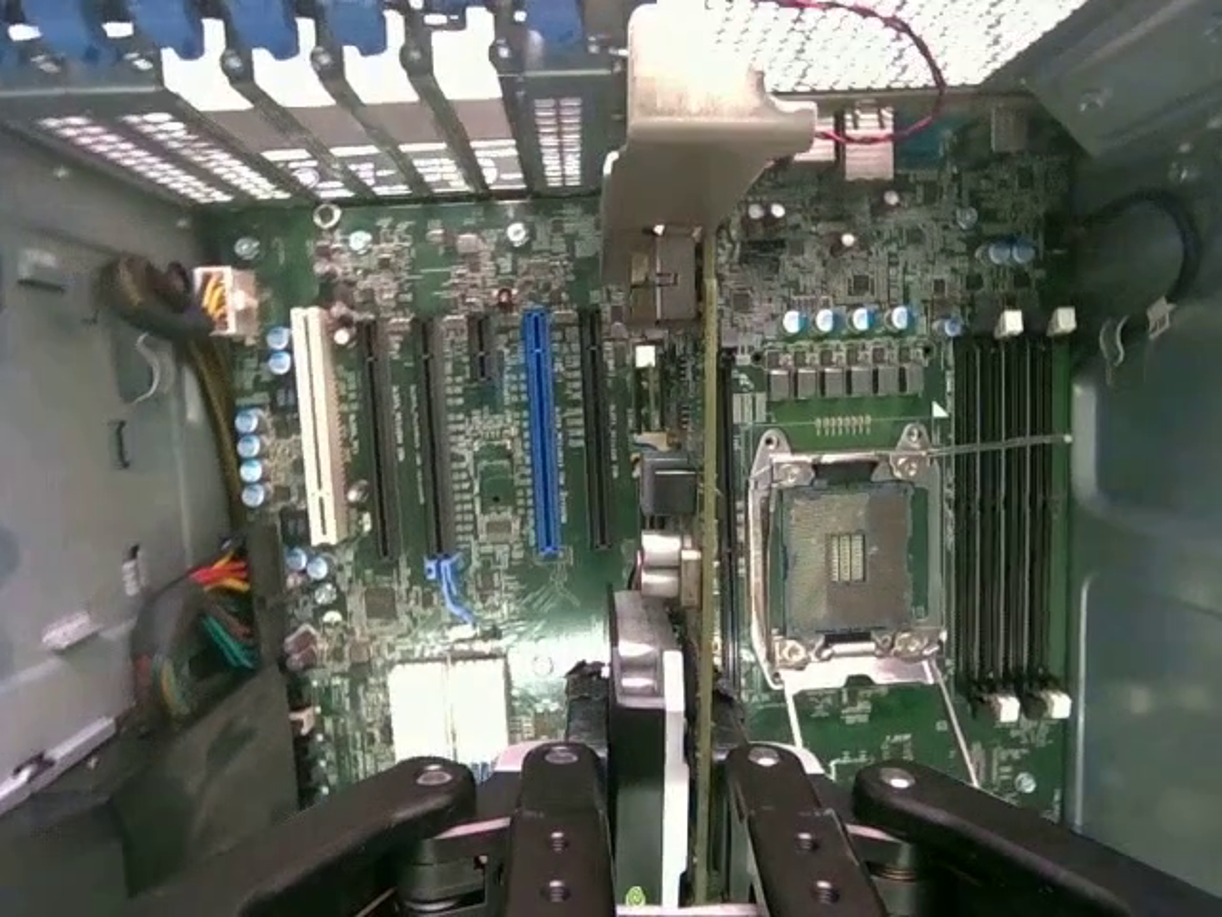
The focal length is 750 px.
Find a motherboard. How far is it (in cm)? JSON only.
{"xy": [461, 419], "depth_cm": 28.4}
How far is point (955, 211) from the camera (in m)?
0.283
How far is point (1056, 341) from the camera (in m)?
0.284
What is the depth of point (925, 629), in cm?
29.6
